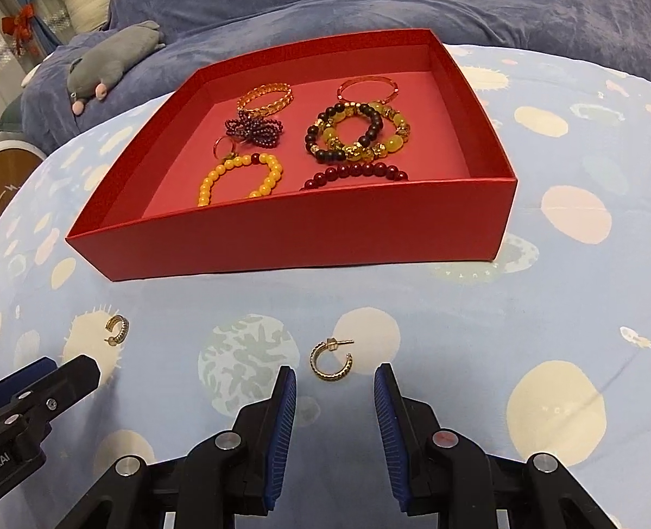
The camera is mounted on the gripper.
What distance separates pixel column 157, row 294 from pixel column 346, row 119? I need it in inches. A rough figure will do.

A string stretched from pixel column 157, row 294 to pixel column 346, row 119 would measure 7 inches.

Compared with pixel column 510, row 483, is pixel column 469, row 86 farther from the camera?

yes

What depth would a depth sensor at the camera report for pixel column 549, row 134? I need it in inches. A rough figure will do.

Pixel column 549, row 134 has a depth from the camera of 8 inches.

